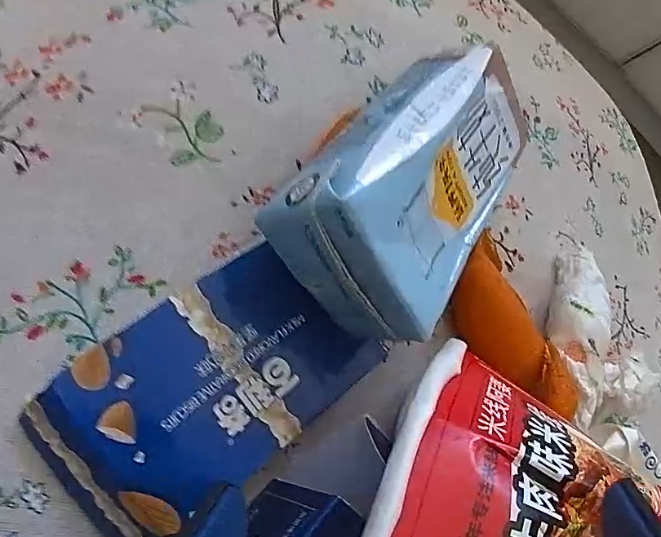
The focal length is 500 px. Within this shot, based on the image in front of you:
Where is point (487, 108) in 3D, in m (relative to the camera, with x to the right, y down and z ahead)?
(0.054, -0.060, 0.171)

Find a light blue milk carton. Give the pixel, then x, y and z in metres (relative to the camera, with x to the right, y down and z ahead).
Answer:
(397,206), at (0.017, -0.016, 0.128)

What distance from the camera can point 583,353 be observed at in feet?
0.624

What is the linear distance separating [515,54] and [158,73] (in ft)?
0.666

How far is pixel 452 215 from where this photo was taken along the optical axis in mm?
153

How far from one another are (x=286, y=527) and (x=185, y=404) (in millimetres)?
42

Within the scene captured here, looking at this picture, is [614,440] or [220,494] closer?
[220,494]

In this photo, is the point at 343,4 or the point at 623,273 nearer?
the point at 343,4

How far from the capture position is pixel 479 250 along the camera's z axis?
189 mm

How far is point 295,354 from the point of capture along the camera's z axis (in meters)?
0.148

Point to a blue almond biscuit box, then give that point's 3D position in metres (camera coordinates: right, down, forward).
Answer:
(184, 410), at (-0.040, 0.036, 0.128)

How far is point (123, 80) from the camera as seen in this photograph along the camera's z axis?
0.164 meters

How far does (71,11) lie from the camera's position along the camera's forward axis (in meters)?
0.162

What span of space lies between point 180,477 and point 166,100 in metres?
0.125

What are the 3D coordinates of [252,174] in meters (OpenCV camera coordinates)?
(-0.028, -0.034, 0.176)

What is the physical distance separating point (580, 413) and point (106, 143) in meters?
0.212

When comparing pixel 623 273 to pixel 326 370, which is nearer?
pixel 326 370

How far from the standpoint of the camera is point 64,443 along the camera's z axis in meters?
0.116

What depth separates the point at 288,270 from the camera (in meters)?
0.154
